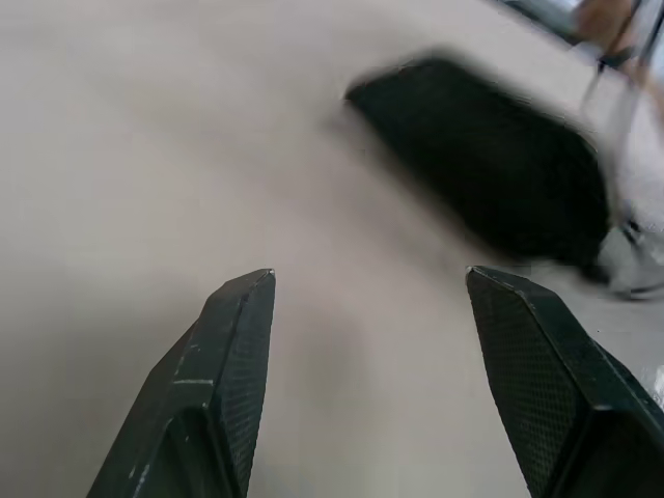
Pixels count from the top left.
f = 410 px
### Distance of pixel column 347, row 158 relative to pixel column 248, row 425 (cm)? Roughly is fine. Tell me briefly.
Straight-line distance, pixel column 248, row 425 to pixel column 347, row 158: 14 centimeters.

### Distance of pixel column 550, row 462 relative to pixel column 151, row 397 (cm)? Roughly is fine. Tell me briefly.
Straight-line distance, pixel column 151, row 397 to pixel column 550, row 462: 6 centimeters.

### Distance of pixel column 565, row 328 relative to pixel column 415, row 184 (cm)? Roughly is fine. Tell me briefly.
Straight-line distance, pixel column 415, row 184 to pixel column 565, row 328: 13 centimeters.

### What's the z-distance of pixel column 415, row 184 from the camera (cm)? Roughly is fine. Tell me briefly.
Along the camera's viewing axis, pixel column 415, row 184 is 19 centimeters out.

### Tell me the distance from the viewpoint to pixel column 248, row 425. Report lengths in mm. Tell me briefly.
From the viewpoint of this photo, pixel column 248, row 425 is 72 millimeters away.

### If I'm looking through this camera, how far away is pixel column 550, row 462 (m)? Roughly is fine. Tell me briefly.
Seen from the camera, pixel column 550, row 462 lies at a depth of 0.07 meters.

